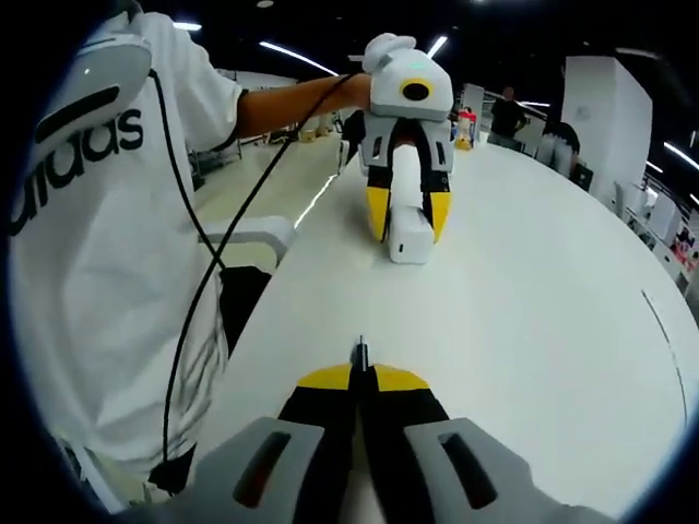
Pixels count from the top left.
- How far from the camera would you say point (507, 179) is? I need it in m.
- 0.517 m
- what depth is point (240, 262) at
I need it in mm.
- 1379 mm
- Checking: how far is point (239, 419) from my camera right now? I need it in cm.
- 9.4 cm
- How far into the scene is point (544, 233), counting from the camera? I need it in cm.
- 28.0 cm
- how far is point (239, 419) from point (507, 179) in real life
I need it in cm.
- 71.4 cm
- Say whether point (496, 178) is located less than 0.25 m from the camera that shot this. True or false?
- false
